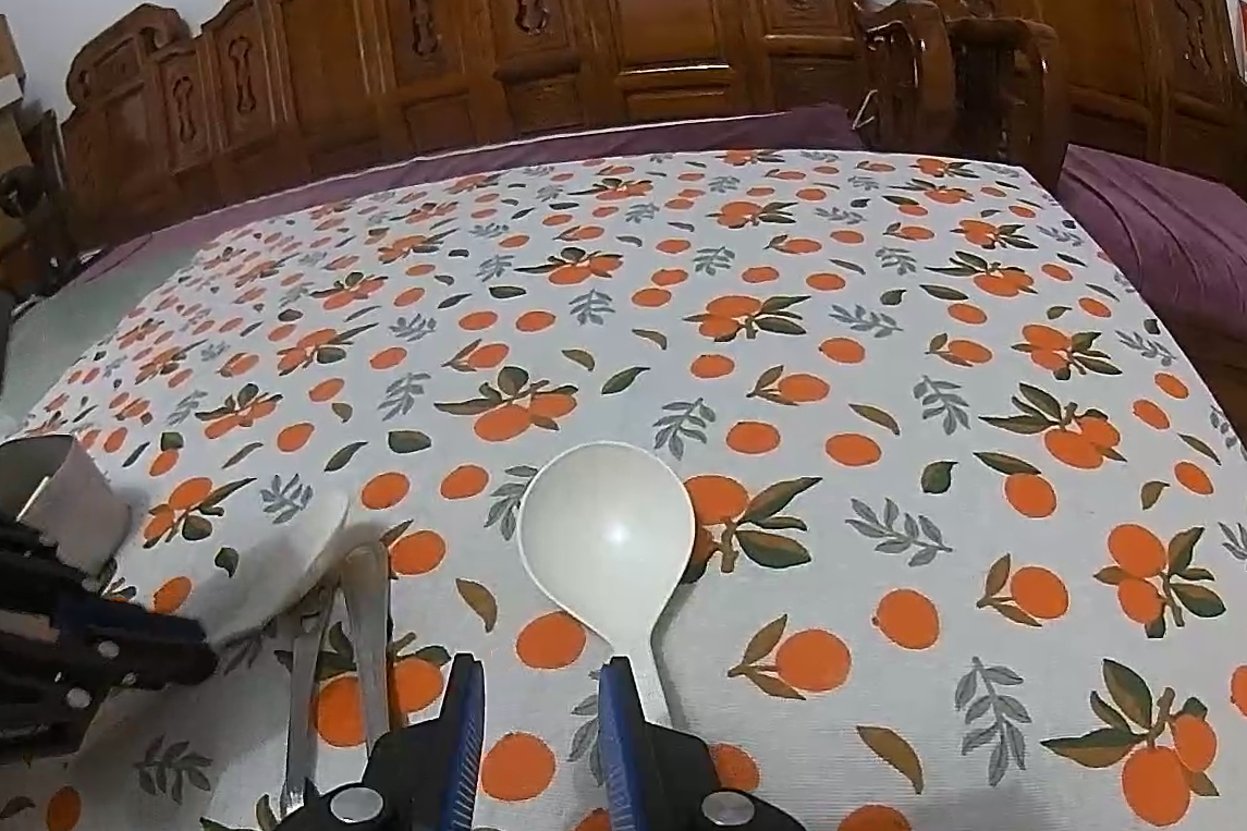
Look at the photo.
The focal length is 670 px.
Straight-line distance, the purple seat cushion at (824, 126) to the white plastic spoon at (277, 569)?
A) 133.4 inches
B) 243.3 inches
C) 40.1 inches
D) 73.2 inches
C)
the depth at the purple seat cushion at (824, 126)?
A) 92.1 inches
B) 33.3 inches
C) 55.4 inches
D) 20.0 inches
B)
